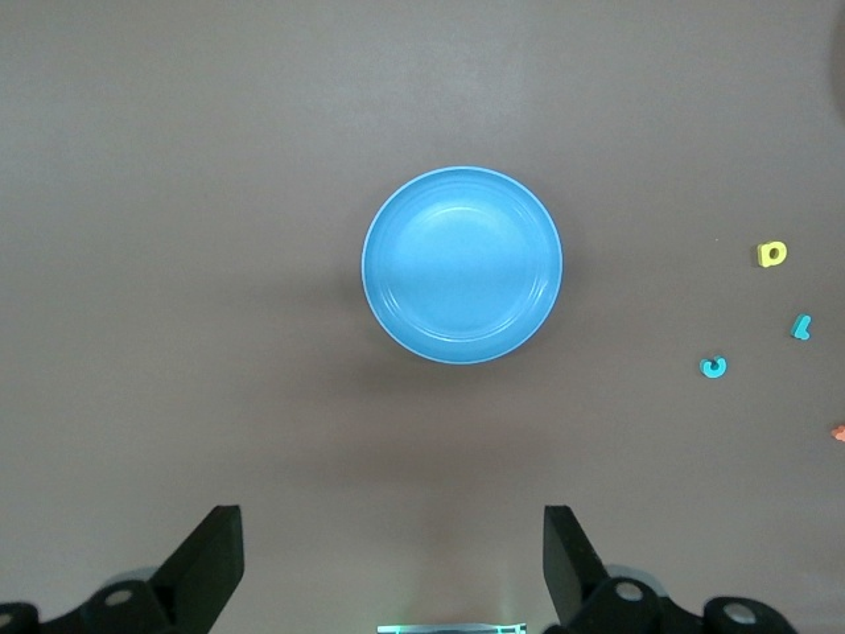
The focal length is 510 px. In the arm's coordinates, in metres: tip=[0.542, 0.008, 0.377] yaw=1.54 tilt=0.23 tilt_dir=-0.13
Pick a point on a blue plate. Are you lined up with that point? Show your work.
Blue plate: at (462, 264)
Going straight down, the gripper lands at: (423, 269)
Error right in the picture: about 0.040 m
Error up in the picture: about 0.004 m
Picture right, in the arm's axes = (cos(yaw), sin(yaw)) = (cos(1.54), sin(1.54)) = (0.031, 1.000)
Picture up, in the arm's axes = (-sin(yaw), cos(yaw)) = (-1.000, 0.031)
Move = error right * picture right + error up * picture up = 0.040 * (0.031, 1.000) + 0.004 * (-1.000, 0.031) = (-0.003, 0.040) m
New position = tip + move = (0.542, 0.008) + (-0.003, 0.040) = (0.539, 0.048) m
Distance to move = sqrt((-0.003)^2 + 0.040^2) = 0.040 m
Lined up (within 0.02 m)? 0.040 >= 0.02, so no
